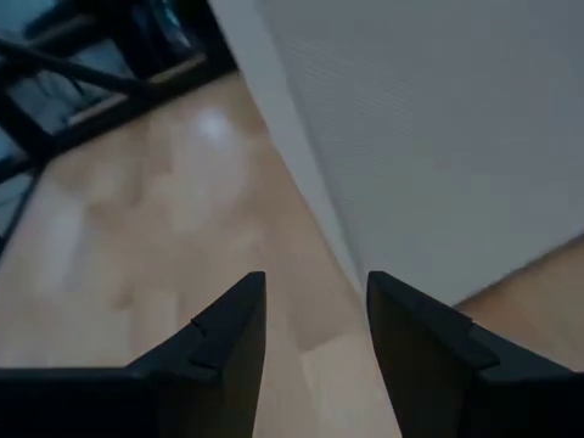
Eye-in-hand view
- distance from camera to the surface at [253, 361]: 83 mm
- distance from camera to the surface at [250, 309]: 80 mm
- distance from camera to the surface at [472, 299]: 245 mm
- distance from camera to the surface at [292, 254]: 322 mm
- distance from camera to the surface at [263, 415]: 235 mm
